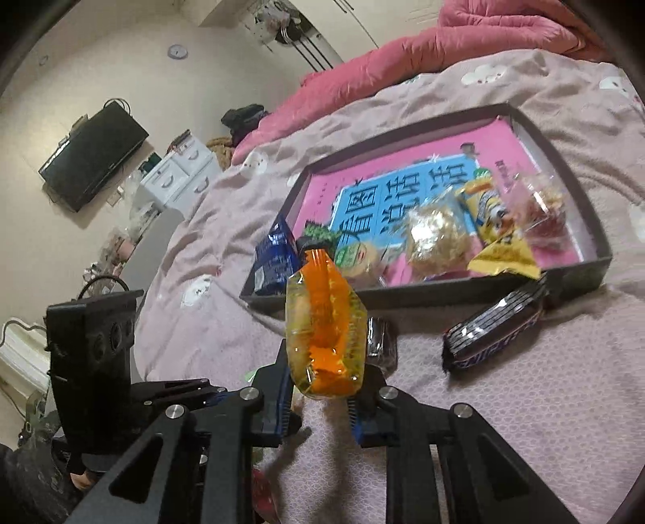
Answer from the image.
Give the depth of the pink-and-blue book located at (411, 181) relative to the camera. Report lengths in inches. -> 8.9 inches
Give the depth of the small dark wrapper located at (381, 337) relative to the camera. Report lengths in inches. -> 5.9 inches
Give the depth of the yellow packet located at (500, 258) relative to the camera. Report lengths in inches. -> 4.0 inches
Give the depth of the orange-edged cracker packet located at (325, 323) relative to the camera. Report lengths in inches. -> 3.0 inches
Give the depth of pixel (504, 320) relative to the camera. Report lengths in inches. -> 3.8 inches
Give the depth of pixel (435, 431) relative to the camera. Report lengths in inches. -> 2.4 inches
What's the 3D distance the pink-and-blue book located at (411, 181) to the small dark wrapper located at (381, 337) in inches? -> 6.6 inches
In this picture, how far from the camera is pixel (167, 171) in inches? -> 47.7 inches
